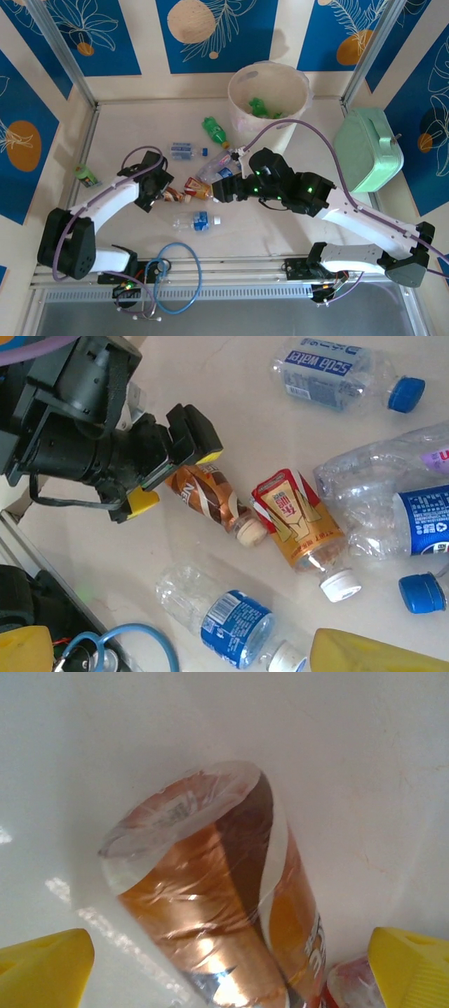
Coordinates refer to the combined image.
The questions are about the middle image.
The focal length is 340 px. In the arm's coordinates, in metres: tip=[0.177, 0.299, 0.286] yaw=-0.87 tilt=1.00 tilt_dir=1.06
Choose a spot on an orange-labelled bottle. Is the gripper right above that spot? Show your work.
Orange-labelled bottle: at (294, 520)
Where the gripper would land: (319, 670)
Error right in the image ≈ 0.006 m (measured in the arm's xy plane; from this camera angle, the point appears left of the landing spot)
Error up in the image ≈ 0.127 m
Image right, in the arm's axes = (cos(yaw), sin(yaw)) = (cos(-0.87), sin(-0.87)) = (0.645, -0.764)
Image up, in the arm's axes = (-sin(yaw), cos(yaw)) = (0.764, 0.645)
Move = error right × image right + error up × image up = 0.006 × (0.645, -0.764) + 0.127 × (0.764, 0.645) = (0.101, 0.077) m
Goal = tip + move = (0.177, 0.299) + (0.101, 0.077) = (0.278, 0.376) m
Length of the move = √(0.101² + 0.077²) = 0.127 m
Lined up (within 0.02 m)? 0.127 ≥ 0.02, so no
